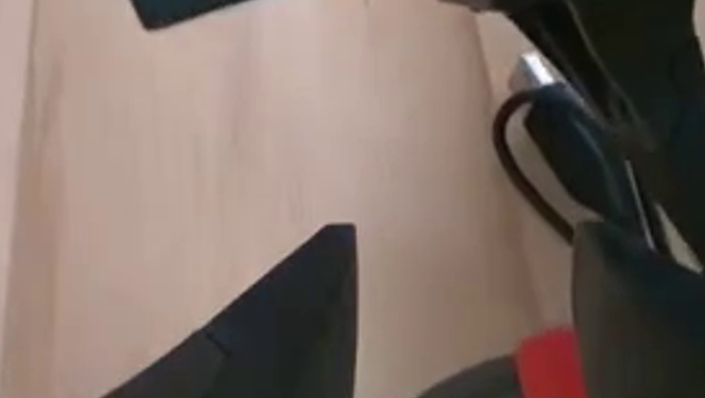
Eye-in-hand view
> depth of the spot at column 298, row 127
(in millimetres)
Somewhere near 237 millimetres.
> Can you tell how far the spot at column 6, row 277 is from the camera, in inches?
About 9.3 inches.
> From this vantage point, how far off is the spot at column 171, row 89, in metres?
Roughly 0.250 metres.
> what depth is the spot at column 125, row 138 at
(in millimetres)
I'd say 246 millimetres.
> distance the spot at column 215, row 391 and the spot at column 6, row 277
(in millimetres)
190 millimetres
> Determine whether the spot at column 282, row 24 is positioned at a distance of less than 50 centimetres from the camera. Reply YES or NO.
YES
